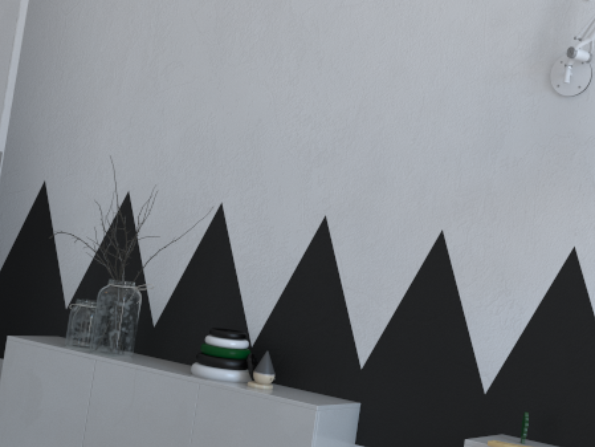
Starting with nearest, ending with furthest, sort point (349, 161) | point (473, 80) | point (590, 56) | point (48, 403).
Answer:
point (590, 56)
point (473, 80)
point (349, 161)
point (48, 403)

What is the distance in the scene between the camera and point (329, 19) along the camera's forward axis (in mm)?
2831

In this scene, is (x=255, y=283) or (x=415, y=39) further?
(x=255, y=283)

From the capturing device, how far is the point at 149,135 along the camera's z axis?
3.12 metres

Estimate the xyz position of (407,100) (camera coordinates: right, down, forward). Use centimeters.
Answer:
(25, -28, 268)

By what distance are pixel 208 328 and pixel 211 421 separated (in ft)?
1.04

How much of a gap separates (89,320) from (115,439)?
0.32 m

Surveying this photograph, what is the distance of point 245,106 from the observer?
2.95 meters

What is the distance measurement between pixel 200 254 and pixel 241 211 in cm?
16

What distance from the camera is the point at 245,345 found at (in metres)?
2.79

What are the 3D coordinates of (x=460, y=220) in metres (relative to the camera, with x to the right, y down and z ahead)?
(0.36, -0.01, 2.58)

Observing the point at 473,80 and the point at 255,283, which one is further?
the point at 255,283

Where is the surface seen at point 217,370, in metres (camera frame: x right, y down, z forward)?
(-0.18, 0.34, 2.74)

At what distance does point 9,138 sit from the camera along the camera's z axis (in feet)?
11.2

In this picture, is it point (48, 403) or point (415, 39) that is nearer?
point (415, 39)

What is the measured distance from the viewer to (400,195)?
2.67 metres

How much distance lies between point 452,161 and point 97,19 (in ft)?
3.93

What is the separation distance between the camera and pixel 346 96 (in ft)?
9.13

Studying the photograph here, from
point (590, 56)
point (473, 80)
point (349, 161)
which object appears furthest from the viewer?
point (349, 161)

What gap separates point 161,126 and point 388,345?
0.90 m

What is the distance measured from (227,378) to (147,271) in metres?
0.47

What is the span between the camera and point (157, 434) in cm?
278

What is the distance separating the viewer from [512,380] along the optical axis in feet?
8.11
